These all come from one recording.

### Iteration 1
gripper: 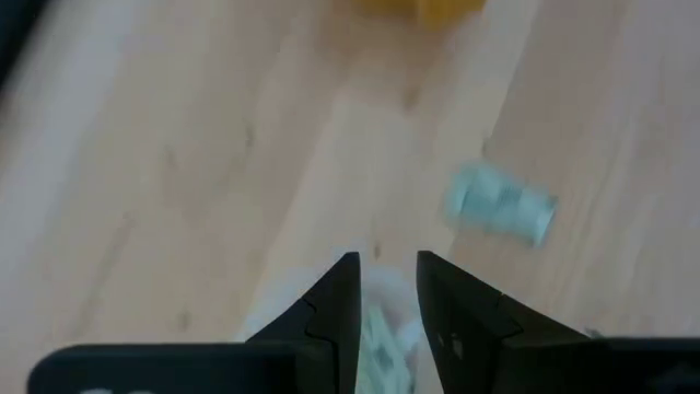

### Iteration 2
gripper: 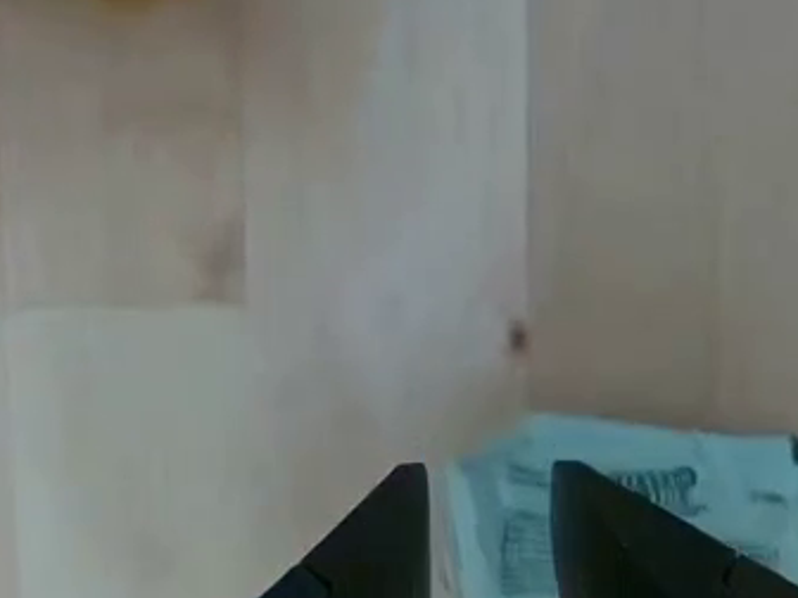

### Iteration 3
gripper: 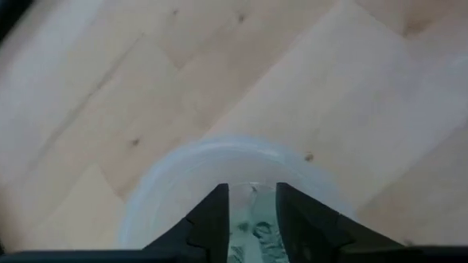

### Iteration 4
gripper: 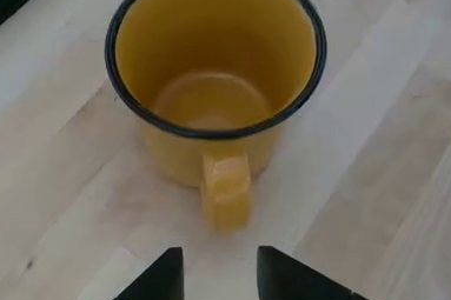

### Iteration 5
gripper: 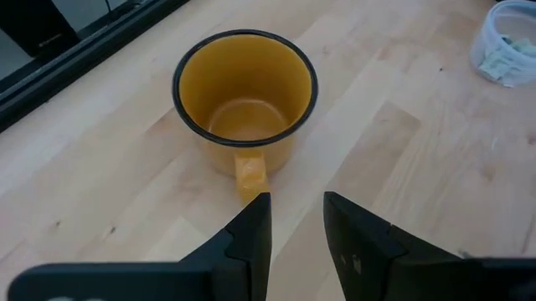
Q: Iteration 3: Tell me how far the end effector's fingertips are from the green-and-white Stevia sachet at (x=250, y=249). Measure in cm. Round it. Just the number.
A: 5
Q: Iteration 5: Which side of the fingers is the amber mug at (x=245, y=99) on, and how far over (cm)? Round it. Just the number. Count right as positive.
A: -4
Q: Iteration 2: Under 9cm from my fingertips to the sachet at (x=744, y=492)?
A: Yes.
